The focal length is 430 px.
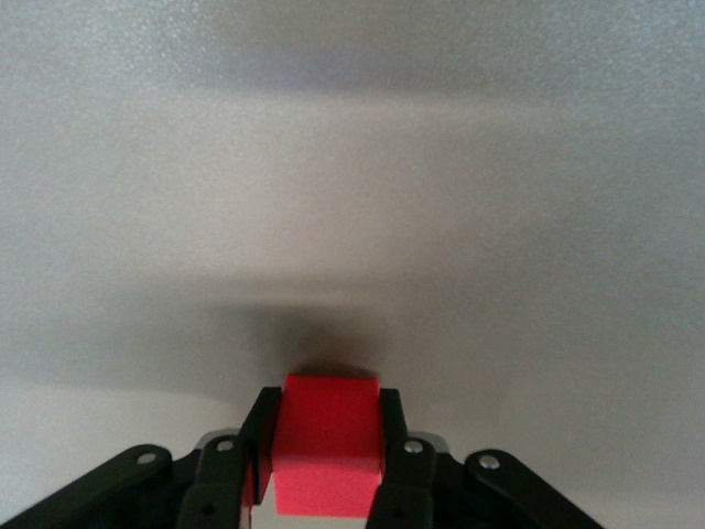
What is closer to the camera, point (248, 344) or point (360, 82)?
point (360, 82)

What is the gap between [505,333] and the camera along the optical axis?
147 mm

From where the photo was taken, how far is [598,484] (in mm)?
186

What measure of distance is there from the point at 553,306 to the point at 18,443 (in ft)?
0.731

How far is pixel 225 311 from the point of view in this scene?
0.475 ft

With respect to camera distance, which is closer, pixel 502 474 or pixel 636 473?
pixel 502 474

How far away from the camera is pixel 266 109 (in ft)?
0.368

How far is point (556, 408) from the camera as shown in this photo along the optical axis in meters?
0.164

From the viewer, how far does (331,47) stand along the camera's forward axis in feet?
0.343

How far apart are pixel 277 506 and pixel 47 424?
4.22 inches

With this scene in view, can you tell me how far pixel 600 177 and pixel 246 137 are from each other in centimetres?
9.9

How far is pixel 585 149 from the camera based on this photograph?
0.378ft

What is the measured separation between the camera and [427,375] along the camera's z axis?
15.7cm

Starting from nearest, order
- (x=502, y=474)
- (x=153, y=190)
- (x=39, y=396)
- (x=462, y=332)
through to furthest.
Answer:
(x=502, y=474)
(x=153, y=190)
(x=462, y=332)
(x=39, y=396)

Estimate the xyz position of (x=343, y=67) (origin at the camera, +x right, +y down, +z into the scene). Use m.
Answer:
(-0.003, -0.051, 0.107)

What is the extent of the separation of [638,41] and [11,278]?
0.195 meters

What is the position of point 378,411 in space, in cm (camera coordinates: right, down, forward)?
(0.8, 4.9, 14.6)

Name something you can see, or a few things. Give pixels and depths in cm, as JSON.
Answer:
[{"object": "small red cube", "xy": [327, 441], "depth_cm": 13.7}]
